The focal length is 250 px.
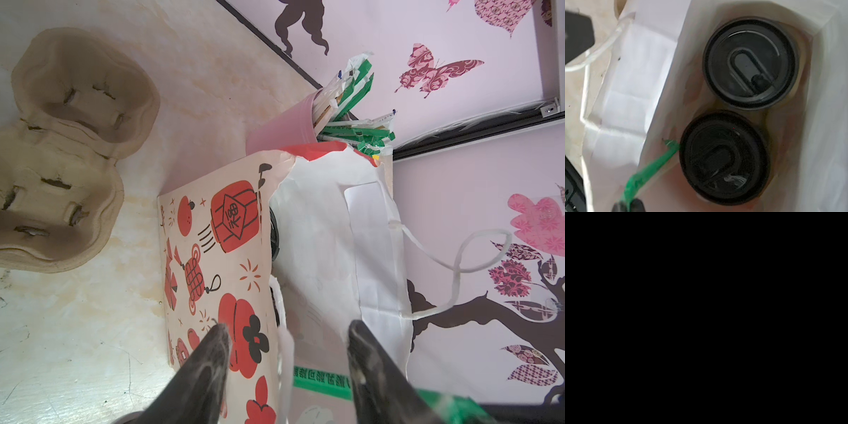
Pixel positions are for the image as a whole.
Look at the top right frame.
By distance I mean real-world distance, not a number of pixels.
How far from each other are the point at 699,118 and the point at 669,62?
0.104 m

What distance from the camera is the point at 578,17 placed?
11.4 cm

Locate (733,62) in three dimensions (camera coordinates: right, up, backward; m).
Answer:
(0.024, 0.042, -0.269)

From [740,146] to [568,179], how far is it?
0.346 meters

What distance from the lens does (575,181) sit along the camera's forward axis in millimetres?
450

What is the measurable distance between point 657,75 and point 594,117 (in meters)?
0.057

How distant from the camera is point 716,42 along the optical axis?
27.1 cm

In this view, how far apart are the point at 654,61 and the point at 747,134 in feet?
0.418

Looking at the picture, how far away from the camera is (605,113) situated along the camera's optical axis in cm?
17.0

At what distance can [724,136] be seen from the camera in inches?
10.82

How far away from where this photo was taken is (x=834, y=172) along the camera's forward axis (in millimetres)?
171

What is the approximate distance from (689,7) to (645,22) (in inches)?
1.62

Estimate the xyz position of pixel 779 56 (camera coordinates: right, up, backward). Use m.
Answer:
(0.063, 0.045, -0.260)

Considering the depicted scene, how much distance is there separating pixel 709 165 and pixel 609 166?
11.8 cm

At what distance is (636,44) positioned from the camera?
0.173m

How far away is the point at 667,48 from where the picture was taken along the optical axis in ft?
0.629

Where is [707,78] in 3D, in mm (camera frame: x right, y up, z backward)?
(-1, 28, -283)

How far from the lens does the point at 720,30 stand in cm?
27.3
